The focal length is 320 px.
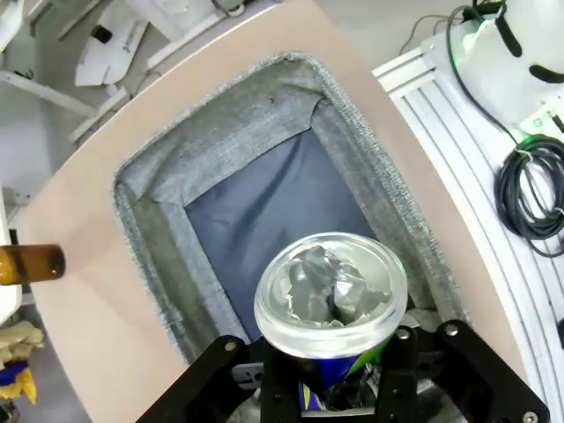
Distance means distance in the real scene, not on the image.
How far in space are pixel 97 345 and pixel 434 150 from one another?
21.87 inches

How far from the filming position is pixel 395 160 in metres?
0.298

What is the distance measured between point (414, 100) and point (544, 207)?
0.257 meters

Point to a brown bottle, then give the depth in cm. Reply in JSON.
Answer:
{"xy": [31, 263], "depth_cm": 33.5}

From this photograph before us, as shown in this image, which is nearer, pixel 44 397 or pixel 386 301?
pixel 386 301

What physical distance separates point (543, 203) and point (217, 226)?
45.4 cm

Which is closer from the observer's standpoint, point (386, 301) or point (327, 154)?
point (386, 301)

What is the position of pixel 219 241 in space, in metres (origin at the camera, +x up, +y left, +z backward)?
(-0.025, 0.064, -0.324)

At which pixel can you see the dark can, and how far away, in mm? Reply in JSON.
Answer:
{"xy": [330, 292], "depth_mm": 101}

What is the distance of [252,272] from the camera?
0.316m

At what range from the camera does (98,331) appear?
0.372 metres

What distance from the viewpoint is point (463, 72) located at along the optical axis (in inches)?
14.97

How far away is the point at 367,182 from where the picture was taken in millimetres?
292

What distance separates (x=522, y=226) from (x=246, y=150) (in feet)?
1.288

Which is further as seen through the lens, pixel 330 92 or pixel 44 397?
pixel 44 397

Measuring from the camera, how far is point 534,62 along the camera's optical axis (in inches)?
9.25

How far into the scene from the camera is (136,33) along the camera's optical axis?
1.380 metres

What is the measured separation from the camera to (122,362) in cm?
36.0

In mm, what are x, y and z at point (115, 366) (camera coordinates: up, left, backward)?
(-205, 228, -363)
